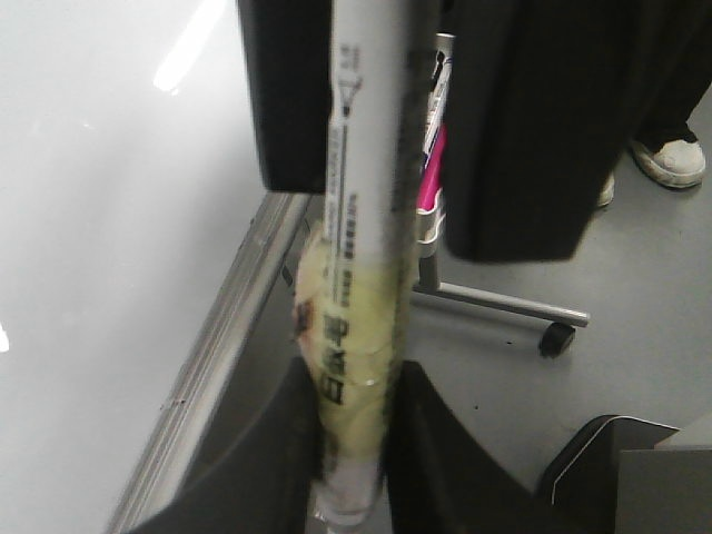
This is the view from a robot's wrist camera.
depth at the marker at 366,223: 8.4 centimetres
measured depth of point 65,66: 18.4 centimetres
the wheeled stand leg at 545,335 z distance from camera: 99.7 centimetres
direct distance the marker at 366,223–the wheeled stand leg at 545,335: 98.9 centimetres
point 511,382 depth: 98.3 centimetres
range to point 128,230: 19.0 centimetres
